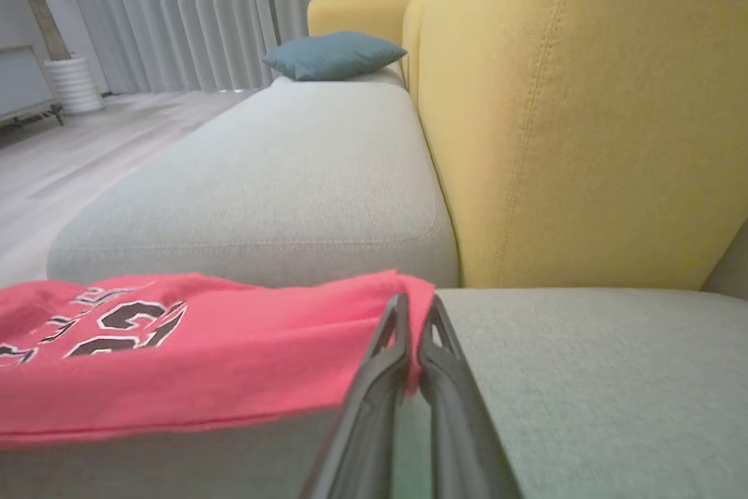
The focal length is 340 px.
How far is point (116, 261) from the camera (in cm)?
41.1
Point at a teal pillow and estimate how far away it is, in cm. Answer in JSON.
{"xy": [337, 56], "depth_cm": 129.1}
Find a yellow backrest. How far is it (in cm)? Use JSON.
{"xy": [614, 111], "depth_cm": 28.6}
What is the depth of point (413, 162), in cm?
61.7
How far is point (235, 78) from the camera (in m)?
3.032
